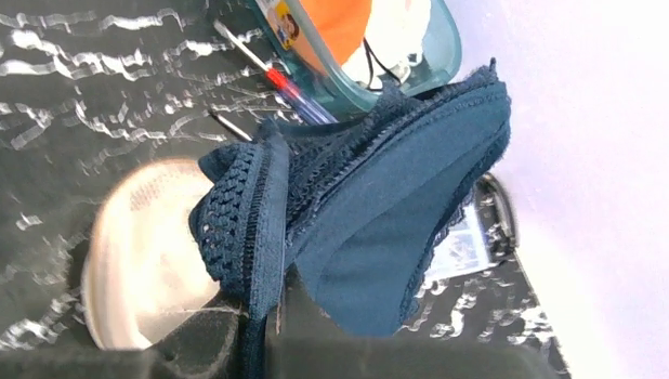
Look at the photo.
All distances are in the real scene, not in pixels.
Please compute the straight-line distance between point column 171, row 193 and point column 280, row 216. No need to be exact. 23 centimeters.
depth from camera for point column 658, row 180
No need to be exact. 59 centimeters.
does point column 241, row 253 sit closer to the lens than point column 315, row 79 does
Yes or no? Yes.
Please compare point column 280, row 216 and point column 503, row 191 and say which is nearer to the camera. Point column 280, row 216.
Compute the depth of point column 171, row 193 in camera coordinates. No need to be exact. 32 centimeters.
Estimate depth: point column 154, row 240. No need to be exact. 33 centimeters.
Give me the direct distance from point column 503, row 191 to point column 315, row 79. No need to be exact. 36 centimeters.
